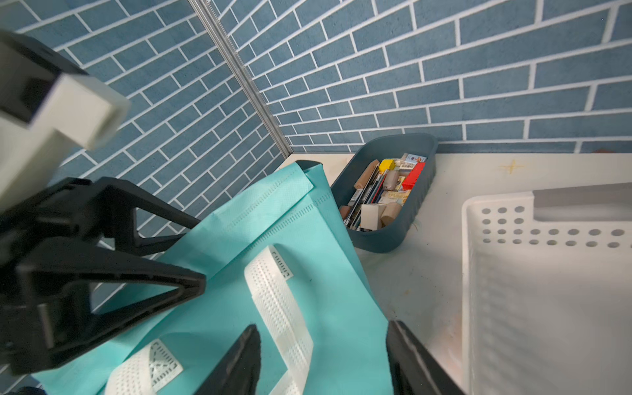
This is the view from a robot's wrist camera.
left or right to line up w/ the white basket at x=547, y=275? I'm going with right.
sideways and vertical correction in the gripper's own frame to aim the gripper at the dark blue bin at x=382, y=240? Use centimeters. Go 9.5 cm to the right and 10.9 cm down.
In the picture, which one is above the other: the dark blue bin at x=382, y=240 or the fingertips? In the picture, the dark blue bin at x=382, y=240 is above the fingertips.
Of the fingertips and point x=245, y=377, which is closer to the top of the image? The fingertips are closer to the top edge than point x=245, y=377.
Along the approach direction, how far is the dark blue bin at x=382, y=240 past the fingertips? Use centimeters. Around 21.8 cm forward.
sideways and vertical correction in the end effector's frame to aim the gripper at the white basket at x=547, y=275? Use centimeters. The alignment correction needed for the white basket at x=547, y=275 in gripper coordinates is 26.2 cm to the right and 9.4 cm down.
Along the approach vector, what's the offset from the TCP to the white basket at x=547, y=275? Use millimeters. 135 mm.
